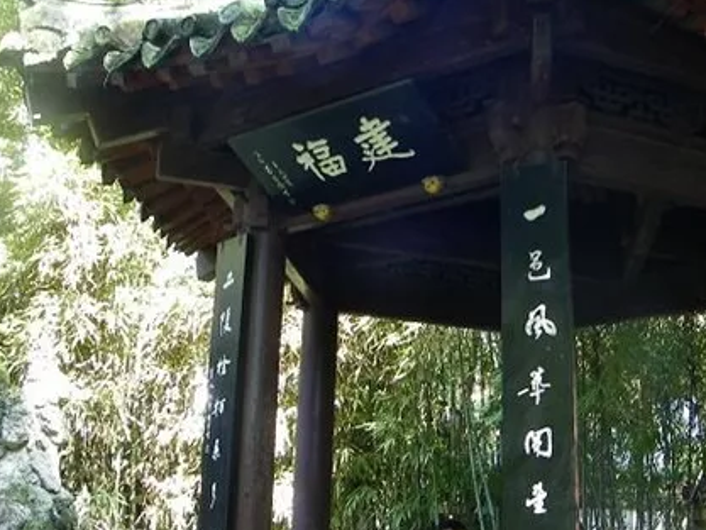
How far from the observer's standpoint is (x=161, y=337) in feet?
30.6

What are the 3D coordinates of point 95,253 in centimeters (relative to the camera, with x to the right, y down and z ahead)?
(-248, -11, 936)

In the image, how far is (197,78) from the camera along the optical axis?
3.28 meters

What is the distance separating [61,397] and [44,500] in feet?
3.35

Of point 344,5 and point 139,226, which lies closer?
point 344,5

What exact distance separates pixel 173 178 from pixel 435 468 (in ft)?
13.8

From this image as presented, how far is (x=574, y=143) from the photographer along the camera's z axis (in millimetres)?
3187

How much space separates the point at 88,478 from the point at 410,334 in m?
4.06

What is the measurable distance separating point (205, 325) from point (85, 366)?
4.36ft

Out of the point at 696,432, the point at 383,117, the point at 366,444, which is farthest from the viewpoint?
the point at 366,444

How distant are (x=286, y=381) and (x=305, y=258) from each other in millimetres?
4173

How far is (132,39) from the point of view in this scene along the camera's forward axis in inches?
133

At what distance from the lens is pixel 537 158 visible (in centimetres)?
321

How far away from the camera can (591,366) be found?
6962mm

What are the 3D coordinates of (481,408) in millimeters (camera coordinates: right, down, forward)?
(1005, 1123, 7425)

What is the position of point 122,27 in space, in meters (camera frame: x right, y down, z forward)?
(-0.82, -0.85, 3.50)

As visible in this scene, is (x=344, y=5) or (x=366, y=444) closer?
(x=344, y=5)

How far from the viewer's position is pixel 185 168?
3864 millimetres

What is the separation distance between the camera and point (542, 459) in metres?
2.90

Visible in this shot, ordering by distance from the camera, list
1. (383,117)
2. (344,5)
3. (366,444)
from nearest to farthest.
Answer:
(344,5), (383,117), (366,444)

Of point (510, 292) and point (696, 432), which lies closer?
point (510, 292)

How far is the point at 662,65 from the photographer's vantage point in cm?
318

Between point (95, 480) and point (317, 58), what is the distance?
7.68 meters
